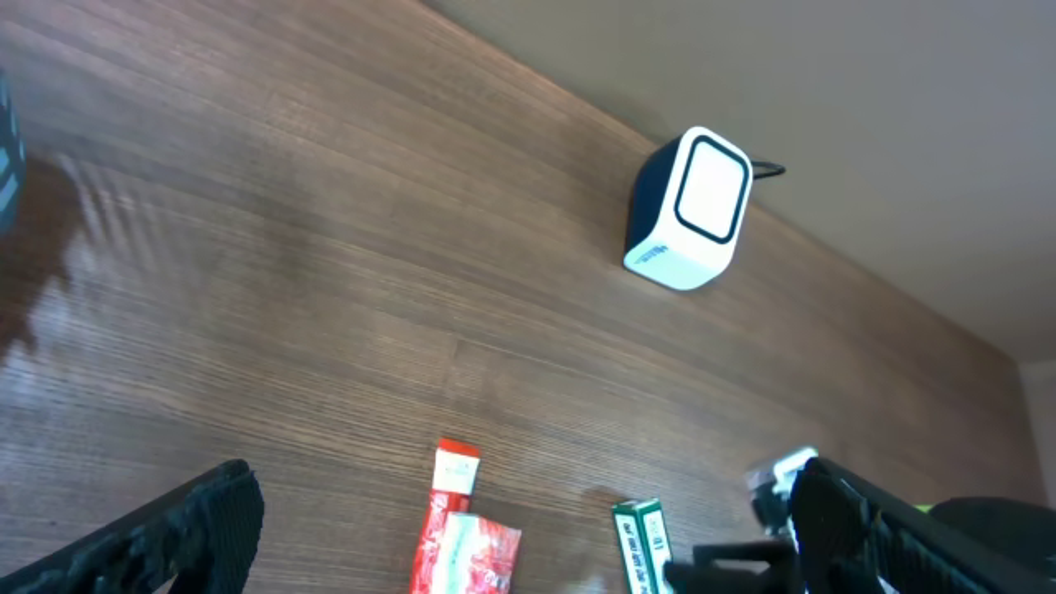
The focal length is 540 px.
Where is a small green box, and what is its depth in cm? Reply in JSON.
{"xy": [636, 513], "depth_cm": 40.2}
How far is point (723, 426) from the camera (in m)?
0.500
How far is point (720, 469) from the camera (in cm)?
48.4
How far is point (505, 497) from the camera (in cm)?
37.6
